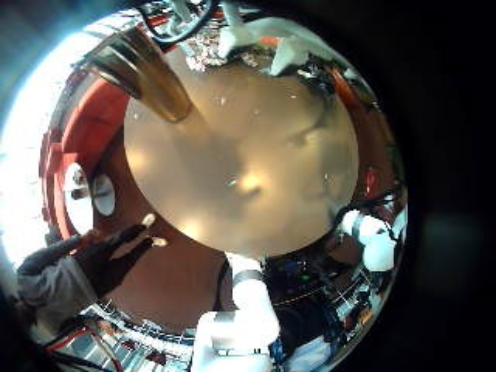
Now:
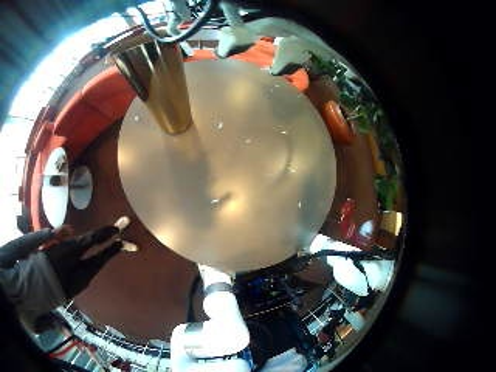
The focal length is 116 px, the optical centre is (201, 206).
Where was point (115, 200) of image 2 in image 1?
[139, 201]
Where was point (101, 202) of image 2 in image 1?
[126, 204]
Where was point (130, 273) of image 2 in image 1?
[163, 266]
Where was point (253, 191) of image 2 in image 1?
[273, 166]
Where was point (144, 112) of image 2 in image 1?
[142, 109]
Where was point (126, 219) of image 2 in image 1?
[152, 216]
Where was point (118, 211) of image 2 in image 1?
[144, 210]
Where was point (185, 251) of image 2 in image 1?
[208, 241]
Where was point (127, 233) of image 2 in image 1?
[154, 229]
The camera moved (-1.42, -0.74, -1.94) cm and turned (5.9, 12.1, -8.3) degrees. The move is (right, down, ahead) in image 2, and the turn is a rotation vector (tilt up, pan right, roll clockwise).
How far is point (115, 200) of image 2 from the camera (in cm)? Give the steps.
In image 1: (139, 201)
Lens distortion: too large to triangulate
Depth ~ 115.7 cm
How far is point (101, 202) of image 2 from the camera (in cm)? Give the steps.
In image 1: (126, 204)
Lens distortion: too large to triangulate
Depth ~ 115.9 cm
